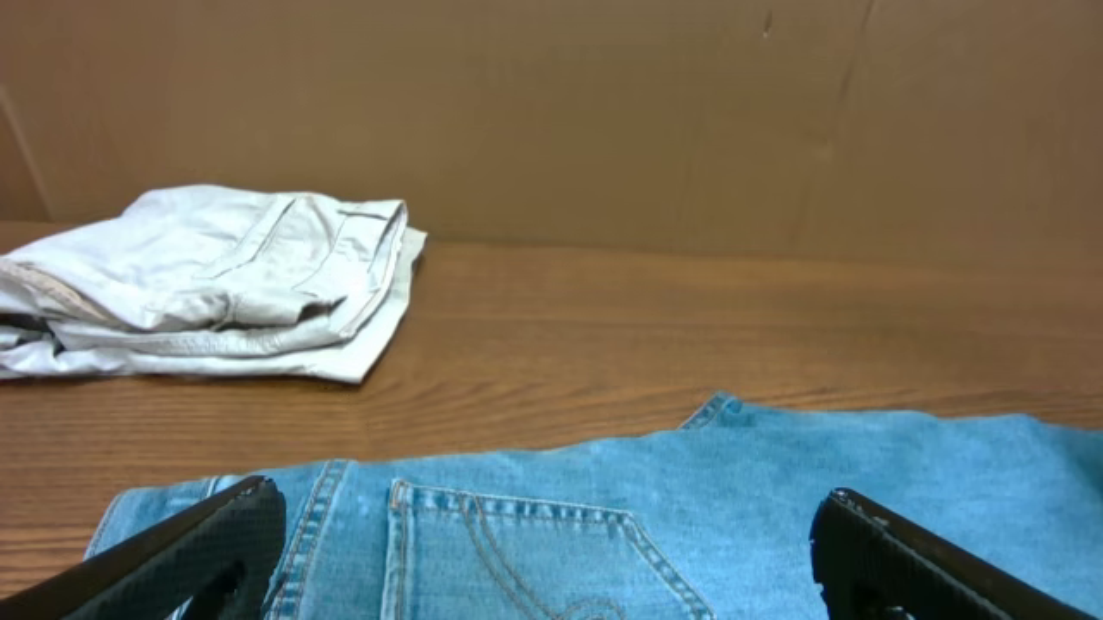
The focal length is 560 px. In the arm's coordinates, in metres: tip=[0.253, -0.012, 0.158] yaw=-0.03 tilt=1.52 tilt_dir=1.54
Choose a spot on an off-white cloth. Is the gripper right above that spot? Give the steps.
Off-white cloth: pixel (231, 281)
Spot straight below the gripper: below the picture
Error right in the picture ≈ -0.229 m
Error up in the picture ≈ 0.309 m
Picture right, in the arm's axes = (cos(yaw), sin(yaw)) = (cos(-0.03), sin(-0.03)) = (1.000, -0.030)
Picture up, in the arm's axes = (-sin(yaw), cos(yaw)) = (0.030, 1.000)
Move = error right × picture right + error up × picture up = -0.229 × (1.000, -0.030) + 0.309 × (0.030, 1.000) = (-0.220, 0.316) m
New position = tip + move = (0.253, -0.012) + (-0.220, 0.316) = (0.033, 0.304) m
Distance to move = √((-0.220)² + 0.316²) = 0.385 m
Lined up (within 0.02 m)? 0.385 ≥ 0.02, so no
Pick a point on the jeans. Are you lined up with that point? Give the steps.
Jeans: pixel (645, 526)
Spot straight below the gripper: below the picture
Error right in the picture ≈ 0.068 m
Error up in the picture ≈ 0.140 m
Picture right, in the arm's axes = (cos(yaw), sin(yaw)) = (cos(-0.03), sin(-0.03)) = (1.000, -0.030)
Picture up, in the arm's axes = (-sin(yaw), cos(yaw)) = (0.030, 1.000)
Move = error right × picture right + error up × picture up = 0.068 × (1.000, -0.030) + 0.140 × (0.030, 1.000) = (0.072, 0.138) m
New position = tip + move = (0.253, -0.012) + (0.072, 0.138) = (0.325, 0.126) m
Distance to move = √(0.072² + 0.138²) = 0.156 m
Lined up (within 0.02 m)? 0.156 ≥ 0.02, so no
